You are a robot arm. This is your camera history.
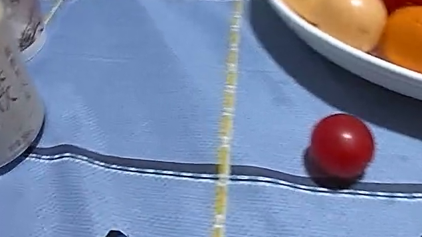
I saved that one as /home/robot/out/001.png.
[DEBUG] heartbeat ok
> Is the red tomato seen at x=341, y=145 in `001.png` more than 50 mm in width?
no
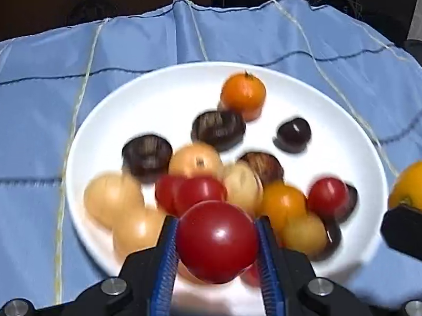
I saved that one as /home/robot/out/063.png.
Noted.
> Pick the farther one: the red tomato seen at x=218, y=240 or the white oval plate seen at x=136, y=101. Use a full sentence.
Ranking the red tomato seen at x=218, y=240 and the white oval plate seen at x=136, y=101 by depth, the farther comes out as the white oval plate.
